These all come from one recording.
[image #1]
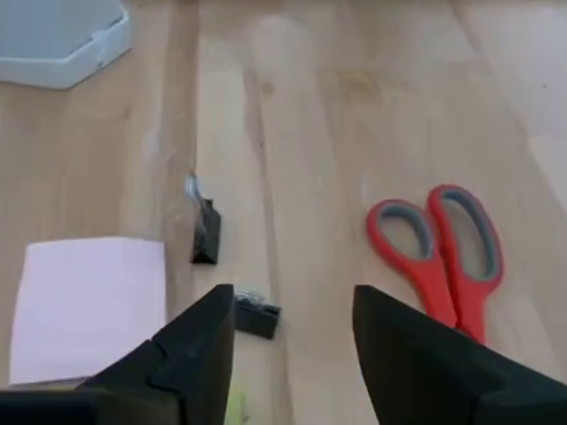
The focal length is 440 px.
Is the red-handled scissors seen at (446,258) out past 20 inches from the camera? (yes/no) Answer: No.
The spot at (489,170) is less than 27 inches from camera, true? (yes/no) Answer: Yes.
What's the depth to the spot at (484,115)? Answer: About 13.4 inches.
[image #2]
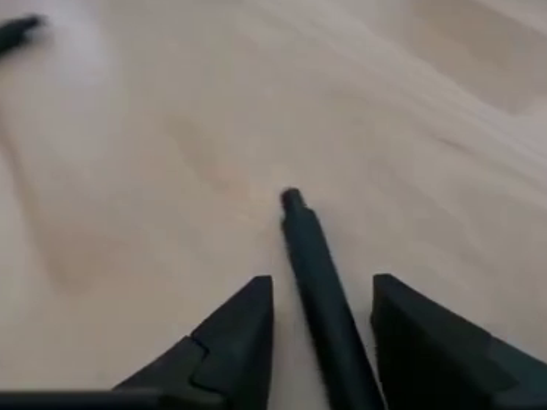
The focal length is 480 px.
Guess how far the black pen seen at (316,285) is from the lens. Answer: About 4.3 inches.
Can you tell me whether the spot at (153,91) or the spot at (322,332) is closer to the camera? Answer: The spot at (322,332).
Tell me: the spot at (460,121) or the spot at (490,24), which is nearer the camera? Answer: The spot at (460,121).
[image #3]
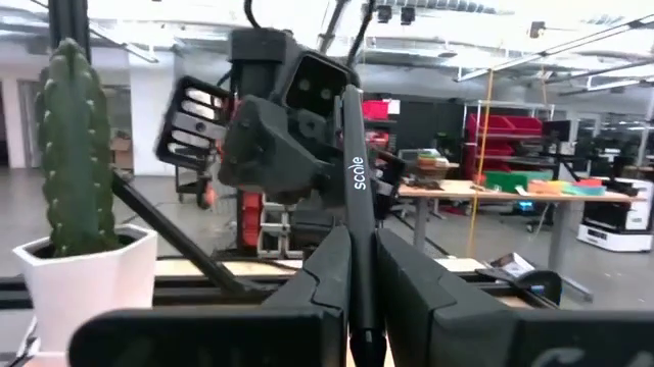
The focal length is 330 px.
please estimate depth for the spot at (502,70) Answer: About 191.7 inches.
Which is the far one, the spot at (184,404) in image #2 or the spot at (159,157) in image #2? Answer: The spot at (159,157) in image #2.
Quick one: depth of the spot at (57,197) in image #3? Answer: About 14.0 inches.
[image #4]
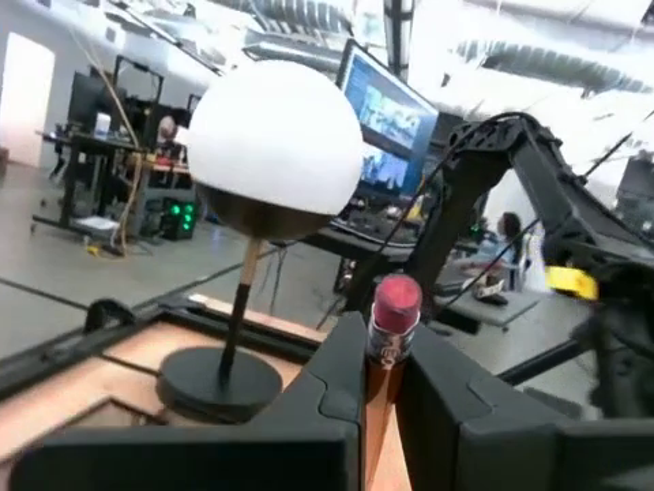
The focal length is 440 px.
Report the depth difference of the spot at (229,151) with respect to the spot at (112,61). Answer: About -186.5 inches.
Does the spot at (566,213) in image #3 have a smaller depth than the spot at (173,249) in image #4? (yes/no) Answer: Yes.
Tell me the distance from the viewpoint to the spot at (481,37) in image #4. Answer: About 184.6 inches.
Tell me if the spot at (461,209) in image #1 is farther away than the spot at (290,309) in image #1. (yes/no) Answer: Yes.
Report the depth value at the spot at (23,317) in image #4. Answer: About 99.2 inches.
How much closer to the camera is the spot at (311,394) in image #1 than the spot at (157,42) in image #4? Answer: 198.1 inches.
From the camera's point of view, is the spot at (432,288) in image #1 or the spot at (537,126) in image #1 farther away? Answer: The spot at (537,126) in image #1.
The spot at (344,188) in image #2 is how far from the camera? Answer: About 5.3 inches.
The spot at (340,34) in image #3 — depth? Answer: About 142.4 inches.
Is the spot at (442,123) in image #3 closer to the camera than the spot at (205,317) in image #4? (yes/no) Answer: No.
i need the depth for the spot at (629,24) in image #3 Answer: About 160.8 inches.
